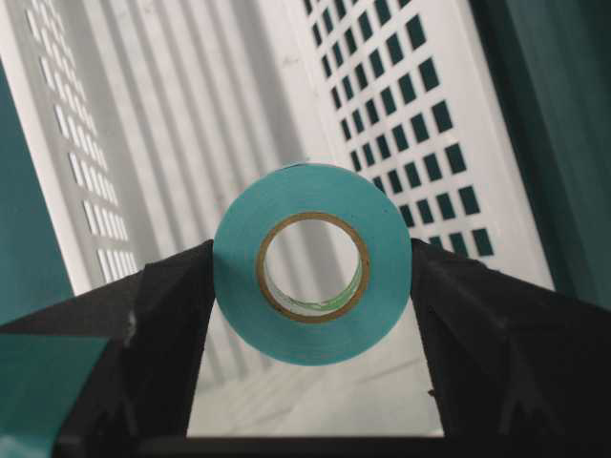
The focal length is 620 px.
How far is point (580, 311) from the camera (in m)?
0.099
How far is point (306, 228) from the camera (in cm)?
31.7
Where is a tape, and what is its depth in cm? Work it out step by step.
Pixel: (296, 331)
Edges: (312, 164), (312, 364)
Apparent span = 364 - 164 = 200 px
Physical span ≈ 5.2 cm
Depth = focal length × physical span / apparent span = 620 × 5.2 / 200 = 16.1 cm
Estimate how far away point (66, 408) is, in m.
0.078
